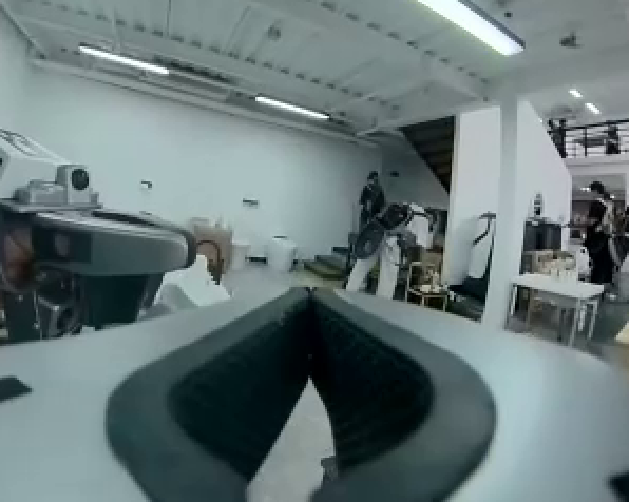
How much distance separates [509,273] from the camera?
9.671ft

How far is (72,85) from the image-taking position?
354.5 centimetres

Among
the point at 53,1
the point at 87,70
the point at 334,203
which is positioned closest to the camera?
the point at 53,1

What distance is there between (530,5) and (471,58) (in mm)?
981

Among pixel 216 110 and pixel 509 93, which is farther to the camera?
pixel 216 110

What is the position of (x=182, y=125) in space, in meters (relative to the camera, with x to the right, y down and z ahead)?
(-1.994, -1.753, 4.251)

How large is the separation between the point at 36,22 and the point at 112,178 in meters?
2.382

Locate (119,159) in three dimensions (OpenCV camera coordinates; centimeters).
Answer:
(-289.6, -117.1, 414.0)

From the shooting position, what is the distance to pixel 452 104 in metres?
3.419

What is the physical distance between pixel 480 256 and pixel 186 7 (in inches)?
167.30

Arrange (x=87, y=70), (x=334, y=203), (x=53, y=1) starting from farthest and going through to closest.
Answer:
(x=334, y=203)
(x=87, y=70)
(x=53, y=1)

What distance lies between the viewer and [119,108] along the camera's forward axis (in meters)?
3.889

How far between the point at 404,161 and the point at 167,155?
393.4cm

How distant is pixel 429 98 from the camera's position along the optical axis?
3671 millimetres

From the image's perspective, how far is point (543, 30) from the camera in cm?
178.4

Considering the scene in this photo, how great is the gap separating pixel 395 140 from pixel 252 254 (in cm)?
309.1

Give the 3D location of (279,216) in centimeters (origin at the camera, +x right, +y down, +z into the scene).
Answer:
(-56.1, -54.2, 514.8)

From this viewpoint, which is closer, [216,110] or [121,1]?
[121,1]

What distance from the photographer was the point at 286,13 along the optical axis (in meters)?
1.926

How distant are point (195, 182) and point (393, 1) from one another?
3785 mm

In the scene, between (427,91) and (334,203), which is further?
(334,203)

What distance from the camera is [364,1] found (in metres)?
1.862

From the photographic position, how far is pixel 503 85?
2.770 metres
